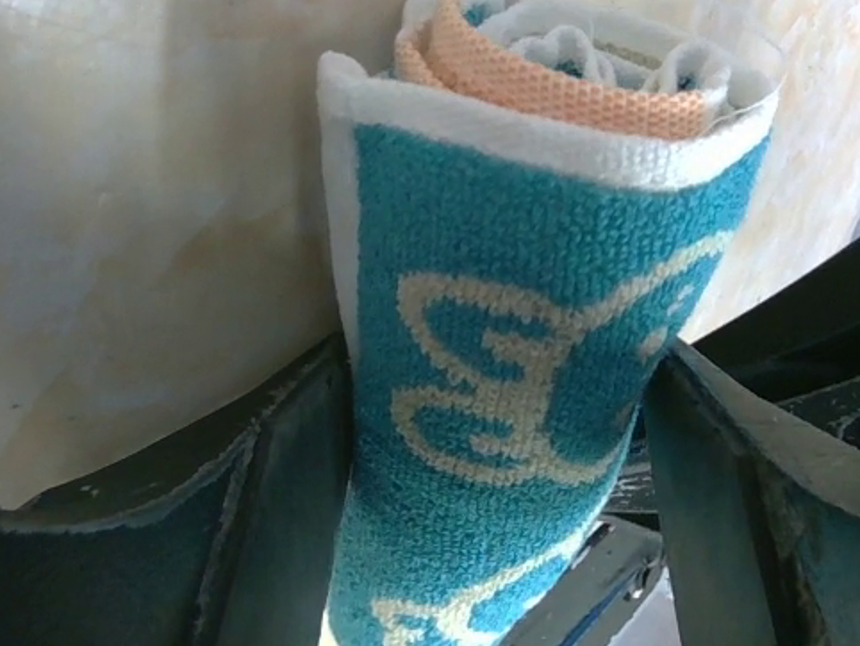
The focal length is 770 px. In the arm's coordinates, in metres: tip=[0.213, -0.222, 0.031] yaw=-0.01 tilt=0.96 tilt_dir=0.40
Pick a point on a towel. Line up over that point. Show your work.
Towel: pixel (537, 159)
Going straight down, the gripper lands at: (496, 349)
Offset right in the picture ≈ -0.022 m (as if seen from straight overhead; perspective puts the point's pixel right of the landing spot)
Offset up in the picture ≈ 0.053 m
Picture right, in the arm's axes = (cos(yaw), sin(yaw)) = (cos(-0.01), sin(-0.01)) = (1.000, -0.010)
Picture up, in the arm's axes = (-sin(yaw), cos(yaw)) = (0.010, 1.000)
Move = offset right × picture right + offset up × picture up = -0.022 × (1.000, -0.010) + 0.053 × (0.010, 1.000) = (-0.021, 0.053) m
Target = tip + move = (0.213, -0.222) + (-0.021, 0.053) = (0.192, -0.169) m
Distance to move = √((-0.021)² + 0.053²) = 0.057 m
Lined up before moving (within 0.02 m)? 0.057 ≥ 0.02, so no
